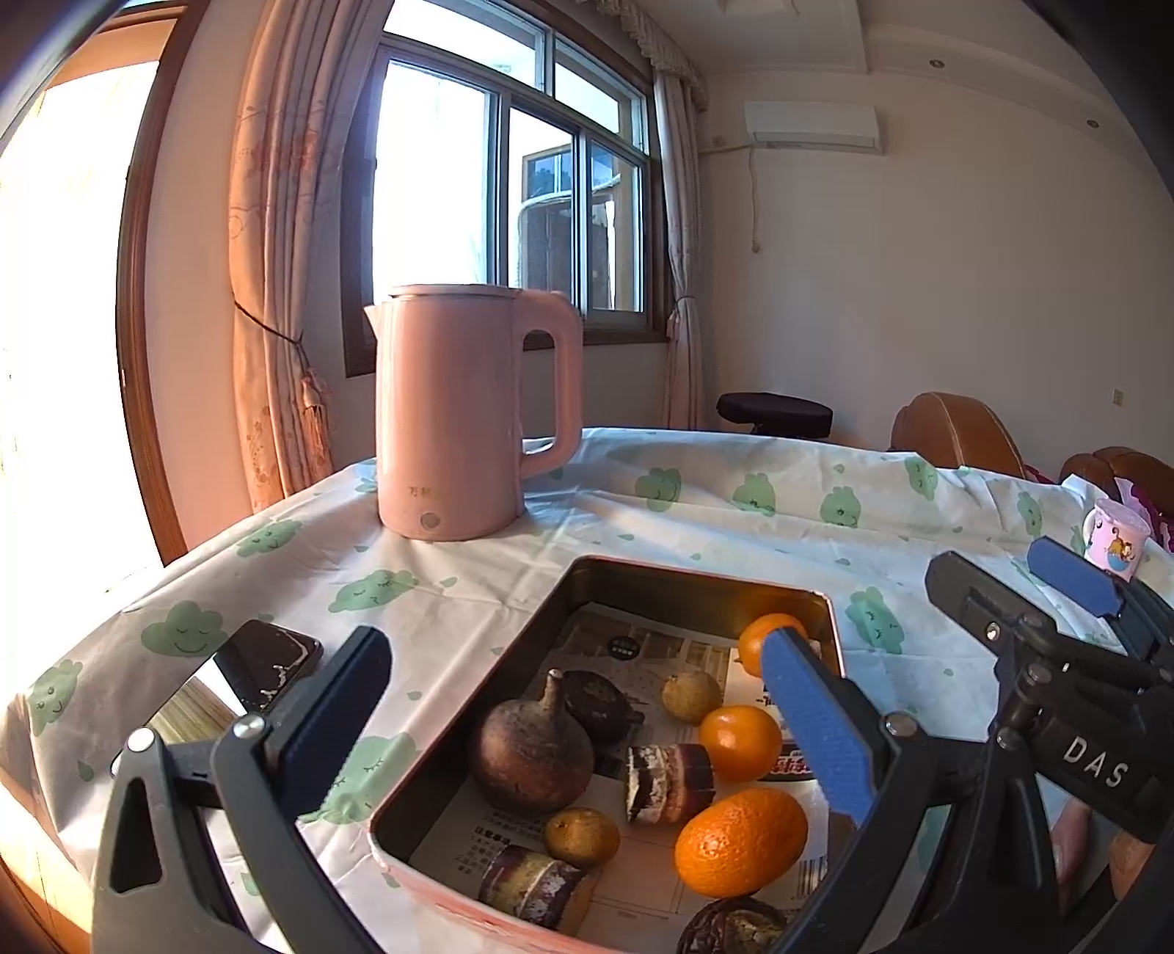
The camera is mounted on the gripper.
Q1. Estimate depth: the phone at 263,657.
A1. Approx. 0.209 metres.

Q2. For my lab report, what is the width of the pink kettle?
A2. Approx. 0.181 metres.

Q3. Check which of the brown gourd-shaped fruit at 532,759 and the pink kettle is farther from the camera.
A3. The pink kettle.

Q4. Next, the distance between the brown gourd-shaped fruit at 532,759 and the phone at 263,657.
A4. Approx. 0.186 metres.

